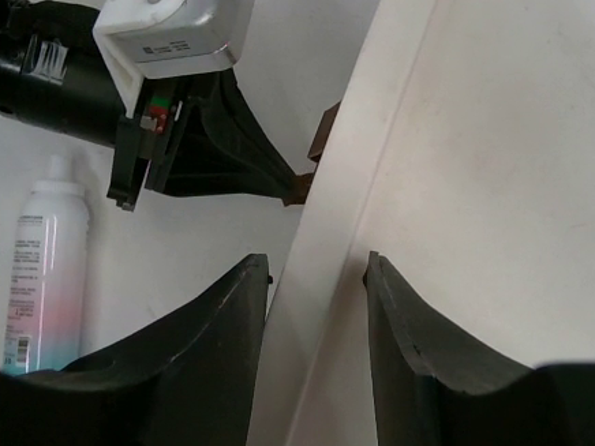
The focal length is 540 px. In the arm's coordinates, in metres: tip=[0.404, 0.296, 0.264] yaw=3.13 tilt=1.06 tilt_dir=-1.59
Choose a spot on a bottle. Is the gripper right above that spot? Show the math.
Bottle: at (47, 293)
Where the gripper would land: (317, 266)
Error right in the picture: about -0.180 m
Error up in the picture: about -0.007 m
Picture right, in the arm's axes = (cos(yaw), sin(yaw)) = (cos(3.13), sin(3.13)) = (-1.000, 0.012)
Picture up, in the arm's axes = (-sin(yaw), cos(yaw)) = (-0.012, -1.000)
Move = error right * picture right + error up * picture up = -0.180 * (-1.000, 0.012) + (-0.007) * (-0.012, -1.000) = (0.180, 0.005) m
New position = tip + move = (0.404, 0.296) + (0.180, 0.005) = (0.584, 0.301) m
Distance to move = sqrt(0.180^2 + 0.005^2) = 0.180 m
Lined up (within 0.02 m)? 0.180 >= 0.02, so no
